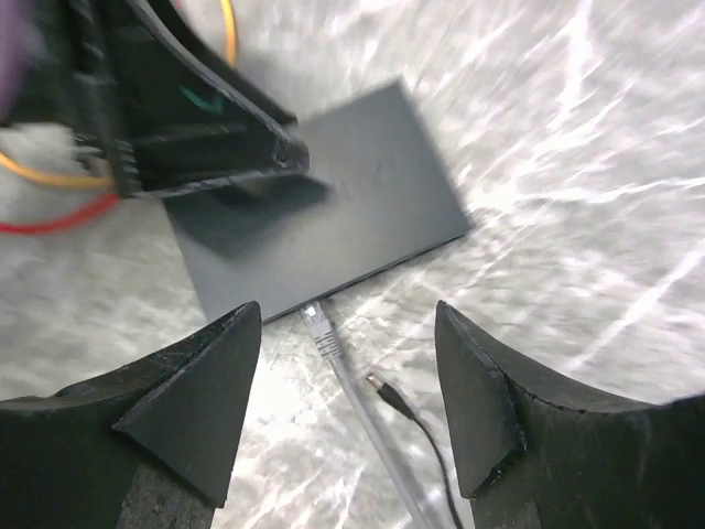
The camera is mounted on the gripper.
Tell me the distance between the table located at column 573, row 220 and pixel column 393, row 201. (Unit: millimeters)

111

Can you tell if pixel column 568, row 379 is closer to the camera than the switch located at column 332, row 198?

Yes

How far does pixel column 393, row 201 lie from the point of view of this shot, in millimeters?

246

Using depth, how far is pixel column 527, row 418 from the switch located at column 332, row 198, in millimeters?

192

